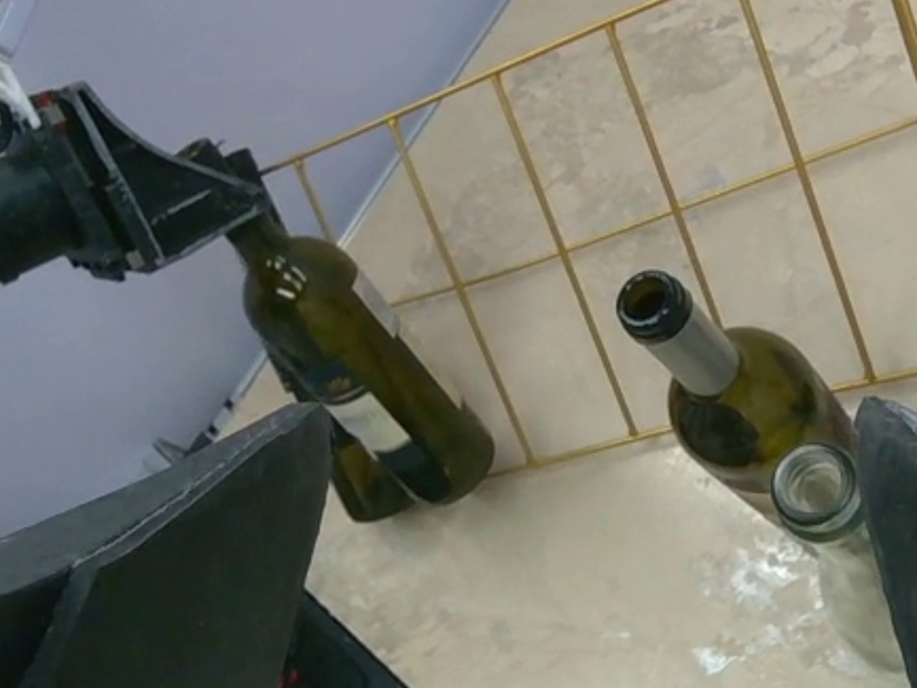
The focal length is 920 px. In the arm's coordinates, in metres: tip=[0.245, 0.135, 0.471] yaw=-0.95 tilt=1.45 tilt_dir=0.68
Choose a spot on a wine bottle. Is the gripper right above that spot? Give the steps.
Wine bottle: at (748, 401)
Going straight down, the gripper lands: below the picture
Gap right in the picture ~ -0.044 m
Gap up in the picture ~ 0.141 m
Picture right, in the arm's axes = (cos(yaw), sin(yaw)) = (cos(-0.95), sin(-0.95)) = (0.582, -0.813)
Picture up, in the arm's axes = (-sin(yaw), cos(yaw)) = (0.813, 0.582)
Move = gap right * picture right + gap up * picture up = -0.044 * (0.582, -0.813) + 0.141 * (0.813, 0.582) = (0.089, 0.118) m
New position = tip + move = (0.245, 0.135) + (0.089, 0.118) = (0.334, 0.253) m
Distance to move = sqrt(0.089**2 + 0.118**2) = 0.148 m
Lined up (within 0.02 m)? 0.148 >= 0.02, so no
